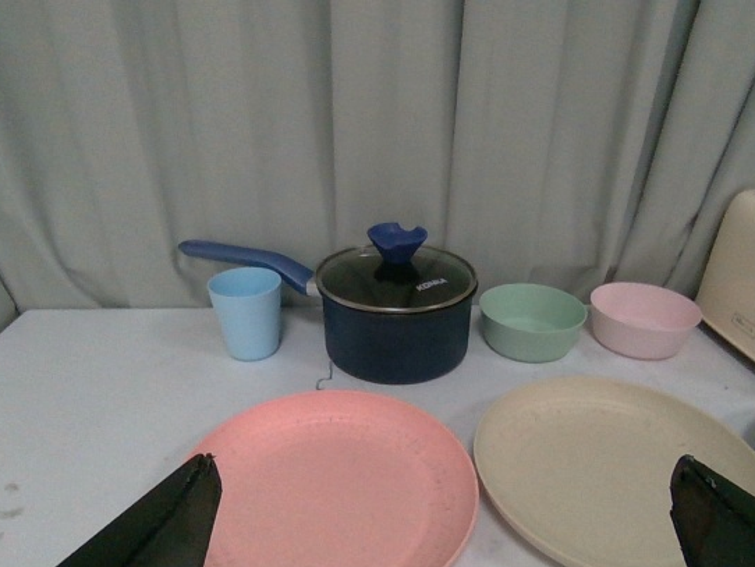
Projected onto the approach axis, the distance from the fingertips to the beige plate near (x=620, y=475) comes to 25.9 cm.
Distance from the fingertips to the pink plate near (x=335, y=499): 35.3 cm.
For alignment with the beige plate near (x=620, y=475), the direction of travel is right.
In the wrist camera image, the vertical offset of the beige plate near (x=620, y=475) from the gripper's pointing line is 25.1 cm down.
